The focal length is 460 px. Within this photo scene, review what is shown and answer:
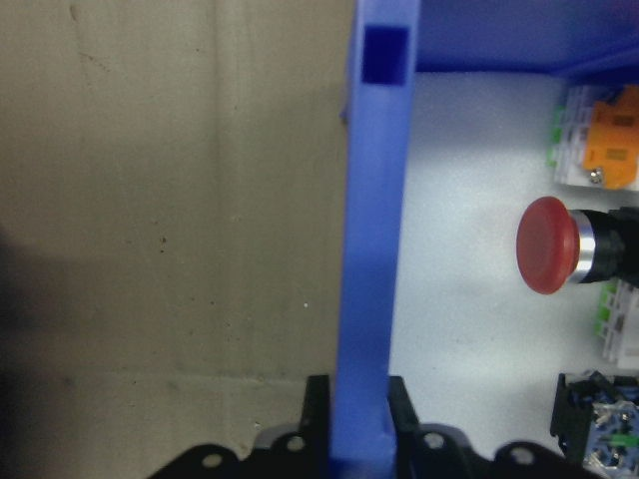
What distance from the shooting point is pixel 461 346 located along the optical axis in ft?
0.724

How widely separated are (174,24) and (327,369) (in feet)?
0.620

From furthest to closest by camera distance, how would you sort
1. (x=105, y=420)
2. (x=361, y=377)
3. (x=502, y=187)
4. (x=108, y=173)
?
1. (x=105, y=420)
2. (x=108, y=173)
3. (x=502, y=187)
4. (x=361, y=377)

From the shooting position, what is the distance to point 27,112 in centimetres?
22.5

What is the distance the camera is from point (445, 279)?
0.701 ft

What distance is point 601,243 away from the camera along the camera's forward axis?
160 mm

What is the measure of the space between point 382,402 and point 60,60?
21.8cm

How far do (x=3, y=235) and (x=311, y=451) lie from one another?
0.215 meters

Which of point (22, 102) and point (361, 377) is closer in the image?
point (361, 377)

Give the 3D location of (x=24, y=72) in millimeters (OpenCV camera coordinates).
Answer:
(-144, -80, 221)

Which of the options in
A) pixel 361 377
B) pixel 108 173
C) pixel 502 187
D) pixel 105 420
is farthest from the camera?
pixel 105 420

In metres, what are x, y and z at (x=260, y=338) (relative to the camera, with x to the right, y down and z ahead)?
(-0.034, 0.054, 0.249)

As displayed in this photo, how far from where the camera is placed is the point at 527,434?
8.99 inches

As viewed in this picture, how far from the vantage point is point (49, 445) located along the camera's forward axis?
268mm

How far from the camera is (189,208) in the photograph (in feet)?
0.765

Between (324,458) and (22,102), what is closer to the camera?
(324,458)

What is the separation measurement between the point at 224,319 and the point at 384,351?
0.164m

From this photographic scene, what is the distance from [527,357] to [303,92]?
165 millimetres

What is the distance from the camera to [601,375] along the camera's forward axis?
0.684 feet

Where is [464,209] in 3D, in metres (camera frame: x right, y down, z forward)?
(0.063, -0.013, 0.205)

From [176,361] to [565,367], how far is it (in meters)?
0.199

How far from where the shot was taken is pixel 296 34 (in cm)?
21.3

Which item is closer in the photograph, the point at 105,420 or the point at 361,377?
the point at 361,377
